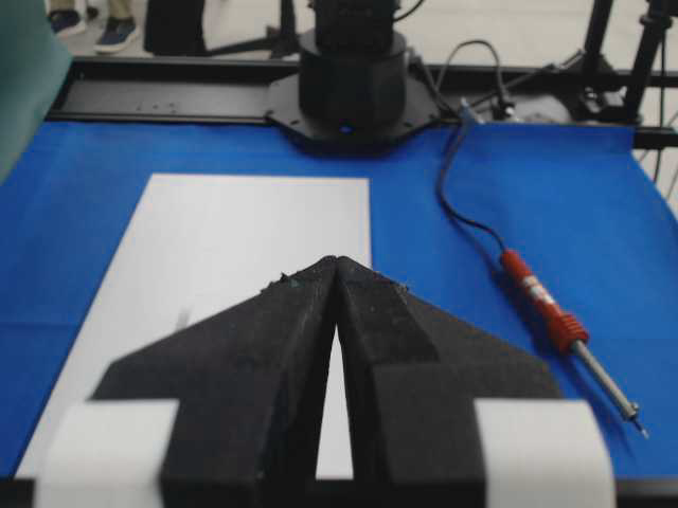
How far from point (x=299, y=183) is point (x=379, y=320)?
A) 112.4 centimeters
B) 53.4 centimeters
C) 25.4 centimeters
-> B
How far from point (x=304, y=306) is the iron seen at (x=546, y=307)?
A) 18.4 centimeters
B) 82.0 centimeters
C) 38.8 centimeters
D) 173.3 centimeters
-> C
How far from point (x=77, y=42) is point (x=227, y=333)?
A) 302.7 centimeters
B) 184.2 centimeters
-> A
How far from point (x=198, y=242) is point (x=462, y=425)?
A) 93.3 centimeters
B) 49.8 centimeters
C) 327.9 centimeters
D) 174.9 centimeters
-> B
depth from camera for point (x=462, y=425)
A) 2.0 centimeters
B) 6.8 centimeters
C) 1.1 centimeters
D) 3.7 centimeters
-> B
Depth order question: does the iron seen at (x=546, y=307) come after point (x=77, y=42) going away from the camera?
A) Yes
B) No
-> B
